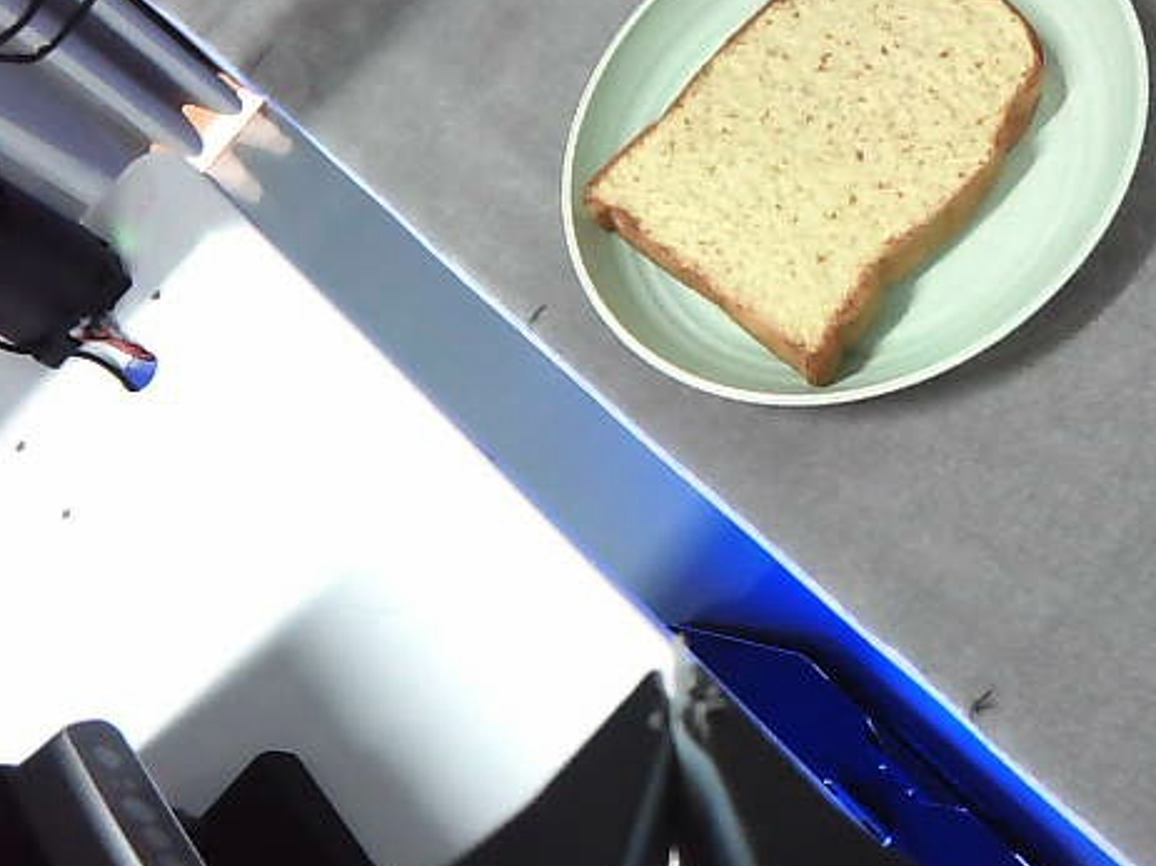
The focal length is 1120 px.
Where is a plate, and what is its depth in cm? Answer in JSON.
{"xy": [1084, 210], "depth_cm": 35.7}
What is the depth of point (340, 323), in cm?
46.6
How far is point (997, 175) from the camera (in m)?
0.374
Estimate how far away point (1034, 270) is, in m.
0.360
